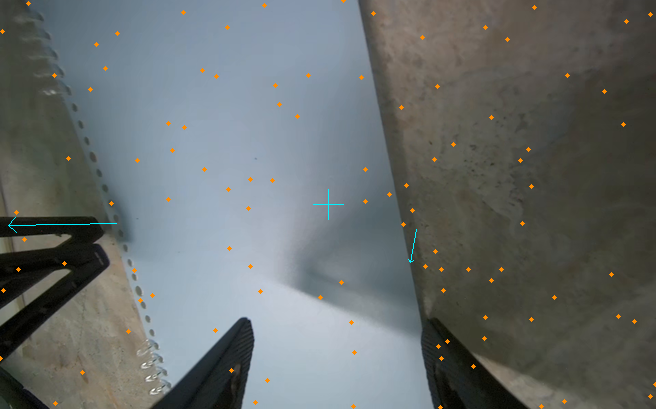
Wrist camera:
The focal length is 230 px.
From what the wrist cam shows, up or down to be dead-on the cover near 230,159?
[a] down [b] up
b
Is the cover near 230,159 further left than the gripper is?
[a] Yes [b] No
a
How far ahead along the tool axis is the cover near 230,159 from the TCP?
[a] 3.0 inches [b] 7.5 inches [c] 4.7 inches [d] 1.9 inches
d
